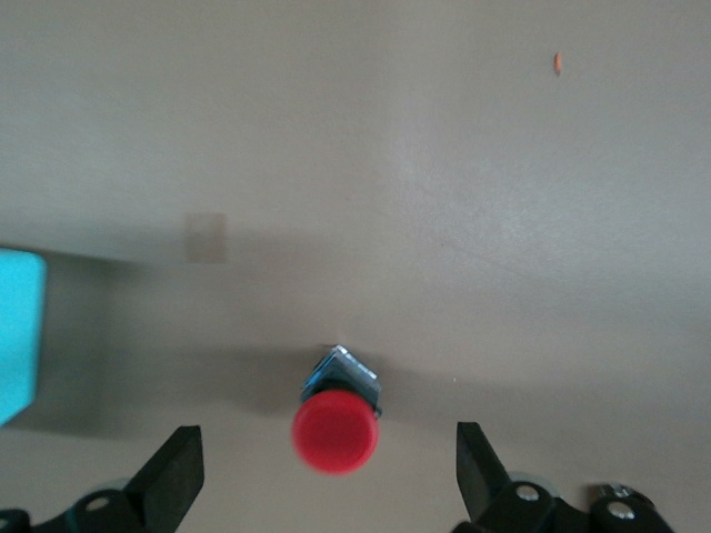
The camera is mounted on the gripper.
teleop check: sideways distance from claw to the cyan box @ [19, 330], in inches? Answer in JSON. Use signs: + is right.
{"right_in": -6.8}
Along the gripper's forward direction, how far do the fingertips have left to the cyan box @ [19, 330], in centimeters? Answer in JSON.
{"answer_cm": 6.9}
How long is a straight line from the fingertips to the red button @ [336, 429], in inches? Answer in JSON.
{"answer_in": 1.0}
